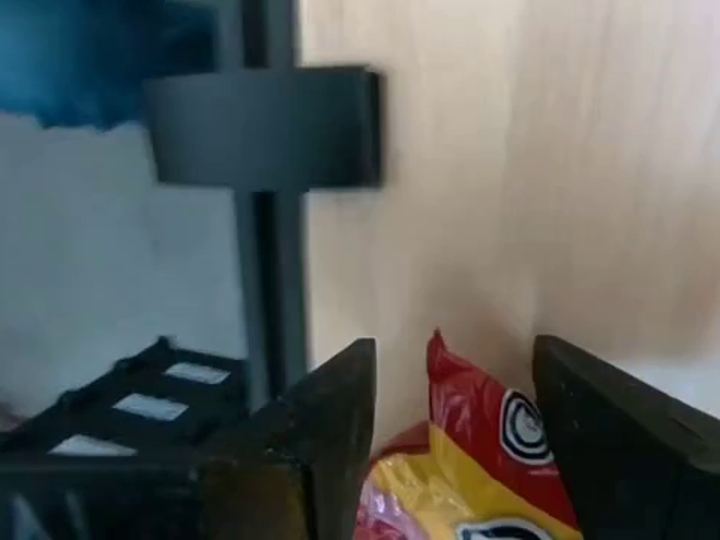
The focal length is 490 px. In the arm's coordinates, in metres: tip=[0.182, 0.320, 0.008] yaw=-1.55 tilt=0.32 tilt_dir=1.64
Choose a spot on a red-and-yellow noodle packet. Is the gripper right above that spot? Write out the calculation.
Red-and-yellow noodle packet: at (483, 449)
Where the gripper would land: (453, 354)
Offset right in the image ≈ 0.010 m
Offset up in the image ≈ -0.008 m
Image right, in the arm's axes = (cos(yaw), sin(yaw)) = (cos(-1.55), sin(-1.55)) = (0.021, -1.000)
Image up, in the arm's axes = (-sin(yaw), cos(yaw)) = (1.000, 0.021)
Move = offset right · image right + offset up · image up = 0.010 · (0.021, -1.000) + (-0.008) · (1.000, 0.021) = (-0.008, -0.010) m
Target = tip + move = (0.182, 0.320) + (-0.008, -0.010) = (0.174, 0.310) m
Length of the move = √((-0.008)² + (-0.010)²) = 0.013 m
Lined up (within 0.02 m)? 0.013 < 0.02, so yes
